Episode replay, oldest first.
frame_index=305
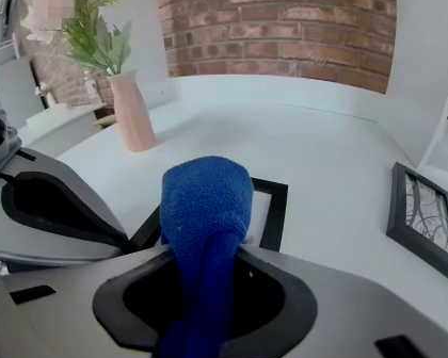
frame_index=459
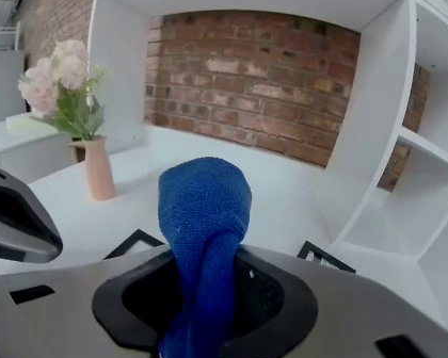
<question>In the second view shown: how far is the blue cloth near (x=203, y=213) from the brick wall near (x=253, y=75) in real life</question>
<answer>Best guess: 21.2 inches.</answer>
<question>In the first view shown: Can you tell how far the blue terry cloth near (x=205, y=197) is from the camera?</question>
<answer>Estimated at 3.8 inches.</answer>
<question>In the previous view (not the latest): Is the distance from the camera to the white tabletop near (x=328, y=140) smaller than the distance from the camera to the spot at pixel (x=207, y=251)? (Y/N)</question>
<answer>N</answer>
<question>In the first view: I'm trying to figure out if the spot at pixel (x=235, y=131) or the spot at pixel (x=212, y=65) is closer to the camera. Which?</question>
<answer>The spot at pixel (x=235, y=131) is nearer the lens.</answer>
